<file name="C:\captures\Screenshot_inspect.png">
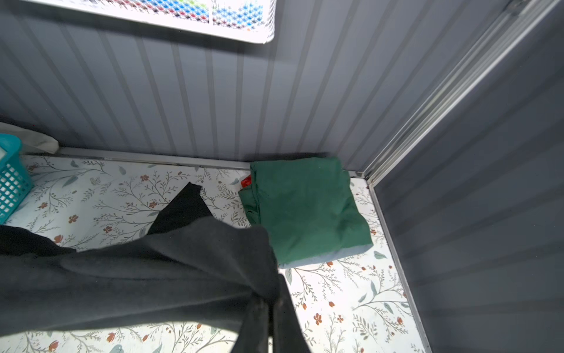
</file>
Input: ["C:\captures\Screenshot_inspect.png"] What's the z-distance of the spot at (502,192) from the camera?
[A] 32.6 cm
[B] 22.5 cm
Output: [A] 32.6 cm
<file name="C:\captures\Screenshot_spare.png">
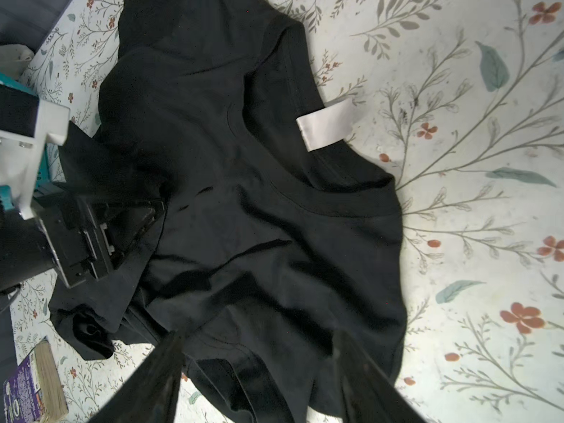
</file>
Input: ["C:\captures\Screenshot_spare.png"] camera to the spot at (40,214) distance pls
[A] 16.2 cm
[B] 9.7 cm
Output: [A] 16.2 cm
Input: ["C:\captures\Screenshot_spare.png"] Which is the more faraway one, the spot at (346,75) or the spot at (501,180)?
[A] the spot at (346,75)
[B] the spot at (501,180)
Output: [A] the spot at (346,75)
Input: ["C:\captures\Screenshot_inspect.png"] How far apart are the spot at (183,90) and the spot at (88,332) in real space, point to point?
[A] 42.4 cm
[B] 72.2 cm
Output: [A] 42.4 cm
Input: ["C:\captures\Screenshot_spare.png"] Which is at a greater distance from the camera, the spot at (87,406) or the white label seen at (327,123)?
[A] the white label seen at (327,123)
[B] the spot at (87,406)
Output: [B] the spot at (87,406)
